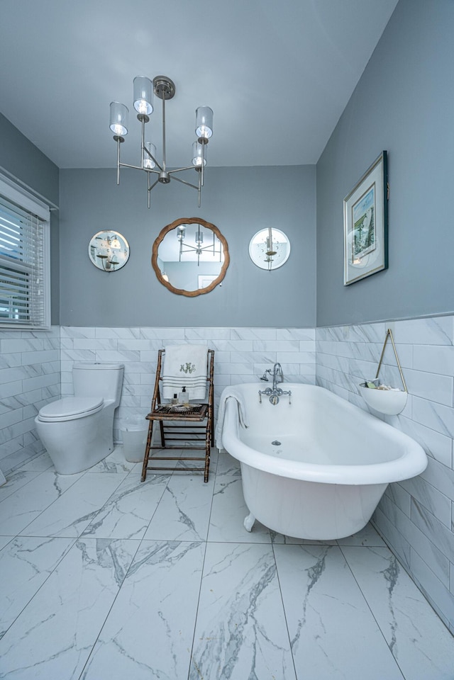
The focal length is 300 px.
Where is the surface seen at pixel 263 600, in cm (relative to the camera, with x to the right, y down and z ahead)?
(14, 99, 115)

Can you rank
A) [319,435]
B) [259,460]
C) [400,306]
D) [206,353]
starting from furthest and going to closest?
[206,353], [319,435], [400,306], [259,460]

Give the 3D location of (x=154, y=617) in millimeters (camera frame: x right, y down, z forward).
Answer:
(-258, 995, 1080)

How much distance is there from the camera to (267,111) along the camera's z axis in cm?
202

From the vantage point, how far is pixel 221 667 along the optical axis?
3.02 feet

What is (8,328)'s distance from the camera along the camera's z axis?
85.0 inches

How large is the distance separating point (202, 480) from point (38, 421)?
1181 mm

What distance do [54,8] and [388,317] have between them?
2136 millimetres

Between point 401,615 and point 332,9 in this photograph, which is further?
point 332,9

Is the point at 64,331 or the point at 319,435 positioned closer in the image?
the point at 319,435

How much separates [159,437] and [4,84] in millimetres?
2700

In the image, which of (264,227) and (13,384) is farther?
(264,227)

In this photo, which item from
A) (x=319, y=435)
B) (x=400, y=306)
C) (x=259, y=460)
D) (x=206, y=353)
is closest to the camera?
(x=259, y=460)

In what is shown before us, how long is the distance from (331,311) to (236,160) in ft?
5.03

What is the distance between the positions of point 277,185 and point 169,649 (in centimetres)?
299

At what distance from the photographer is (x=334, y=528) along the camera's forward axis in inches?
46.3

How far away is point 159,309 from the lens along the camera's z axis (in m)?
2.72

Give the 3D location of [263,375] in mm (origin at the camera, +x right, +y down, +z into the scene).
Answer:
(324, 312, 2674)

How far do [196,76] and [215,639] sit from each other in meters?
2.61

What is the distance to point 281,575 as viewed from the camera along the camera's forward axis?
1.27m

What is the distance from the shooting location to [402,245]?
136cm

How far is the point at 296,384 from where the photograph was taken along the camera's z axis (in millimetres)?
2408

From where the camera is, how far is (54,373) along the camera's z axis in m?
2.67
